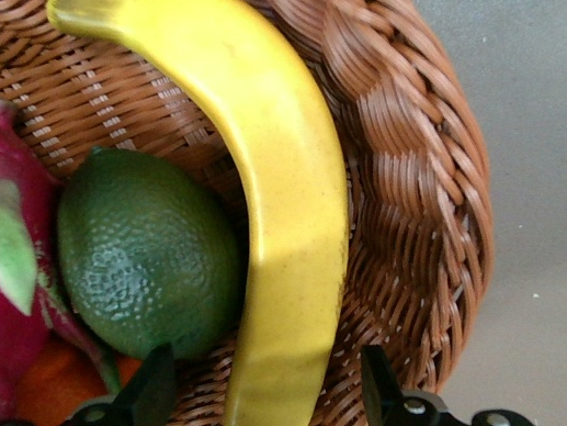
distance camera the green fruit @ (147, 253)
Round it. Answer in a sentence.
The distance between the camera and the green fruit @ (147, 253) comes out to 0.14 metres.
Find the depth of the point at (183, 139). Round it. Answer in a sentence.
Along the camera's viewing axis, the point at (183, 139) is 0.18 metres out.
Tell me how far into the scene the point at (456, 292) sits, measured from the camera. Round it. Answer in a sentence.
The distance from the camera to the point at (456, 292) is 0.13 metres.
What's the range from the camera to the point at (488, 299)? Round it. Answer in a sentence.
The estimated depth of the point at (488, 299) from the camera is 0.21 metres.
In this picture, how far from the camera is the point at (494, 127)? Round it. Answer in a sentence.
The camera sees the point at (494, 127) at a depth of 0.18 metres.
Camera-to-point at (338, 35) range? Round it. Answer in a sentence.
The photo places the point at (338, 35) at a depth of 0.12 metres.
What's the distance to the point at (53, 48) from the camera position? Round it. Answer in a sentence.
The point at (53, 48) has a depth from the camera of 0.17 metres.
From the green fruit @ (147, 253), how far is the point at (45, 42)? Round it. Answer in a sentence.
The distance separating the green fruit @ (147, 253) and the point at (45, 42) is roughly 0.10 metres.
